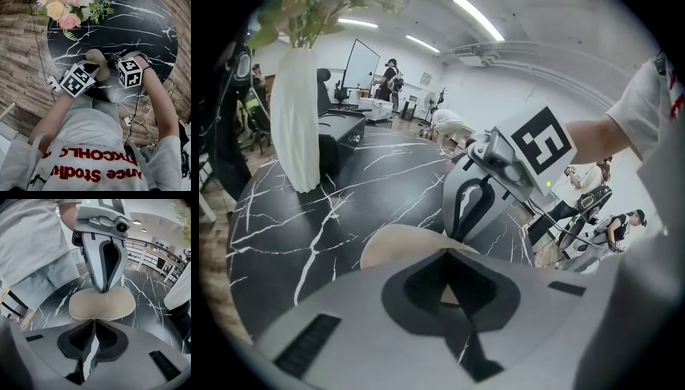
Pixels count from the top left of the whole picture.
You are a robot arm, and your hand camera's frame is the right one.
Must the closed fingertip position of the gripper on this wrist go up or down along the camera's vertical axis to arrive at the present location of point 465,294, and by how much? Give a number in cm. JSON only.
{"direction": "down", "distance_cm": 2.8}

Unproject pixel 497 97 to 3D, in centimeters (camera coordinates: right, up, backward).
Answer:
(152.3, 273.7, -248.7)

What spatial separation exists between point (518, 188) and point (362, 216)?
231mm

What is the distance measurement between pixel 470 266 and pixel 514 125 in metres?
0.127

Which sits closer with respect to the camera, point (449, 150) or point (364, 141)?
point (364, 141)

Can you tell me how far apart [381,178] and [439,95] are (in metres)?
5.757

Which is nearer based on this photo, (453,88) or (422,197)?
(422,197)

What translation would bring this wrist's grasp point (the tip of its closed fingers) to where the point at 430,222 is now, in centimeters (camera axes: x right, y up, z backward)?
(-3.2, 0.0, -9.6)

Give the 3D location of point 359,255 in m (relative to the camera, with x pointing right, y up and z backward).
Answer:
(-0.108, -0.079, -0.117)

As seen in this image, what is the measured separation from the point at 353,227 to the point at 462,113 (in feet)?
14.521

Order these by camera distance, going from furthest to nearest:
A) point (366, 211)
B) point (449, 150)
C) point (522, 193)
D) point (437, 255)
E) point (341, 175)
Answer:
point (449, 150), point (341, 175), point (366, 211), point (522, 193), point (437, 255)

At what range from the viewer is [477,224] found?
0.488 ft

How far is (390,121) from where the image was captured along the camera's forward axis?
1486mm

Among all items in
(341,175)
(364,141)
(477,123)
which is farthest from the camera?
(477,123)

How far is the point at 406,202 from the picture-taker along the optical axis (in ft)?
0.706

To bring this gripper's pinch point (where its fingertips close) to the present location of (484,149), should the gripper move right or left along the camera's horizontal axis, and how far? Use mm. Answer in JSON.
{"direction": "right", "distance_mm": 37}

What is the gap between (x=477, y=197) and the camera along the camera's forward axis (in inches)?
13.47

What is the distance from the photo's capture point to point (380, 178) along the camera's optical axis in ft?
0.769

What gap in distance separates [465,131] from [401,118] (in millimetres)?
2665

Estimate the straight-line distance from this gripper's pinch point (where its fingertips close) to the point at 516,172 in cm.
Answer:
10.8

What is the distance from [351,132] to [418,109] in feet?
18.678

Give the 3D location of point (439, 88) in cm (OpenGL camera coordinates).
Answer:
(-20.5, 469.3, -404.9)

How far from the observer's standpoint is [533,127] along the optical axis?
84mm

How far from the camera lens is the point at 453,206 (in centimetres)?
14.5

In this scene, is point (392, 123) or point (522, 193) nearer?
point (522, 193)

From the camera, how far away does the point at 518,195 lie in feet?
0.448

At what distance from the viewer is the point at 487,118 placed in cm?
283.3
